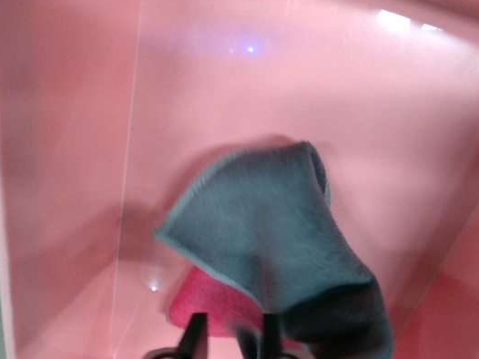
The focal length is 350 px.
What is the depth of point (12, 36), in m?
0.098
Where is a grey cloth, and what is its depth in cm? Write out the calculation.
Location: (254, 223)
Edge pixels: (206, 170), (382, 303)
Apparent span = √((382 − 206)² + (303 − 170)²) = 221 px
Physical span ≈ 12.2 cm
Distance = focal length × physical span ÷ apparent span = 350 × 12.2 ÷ 221 = 19.3 cm
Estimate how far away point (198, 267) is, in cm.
22.0
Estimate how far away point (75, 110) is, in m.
0.140
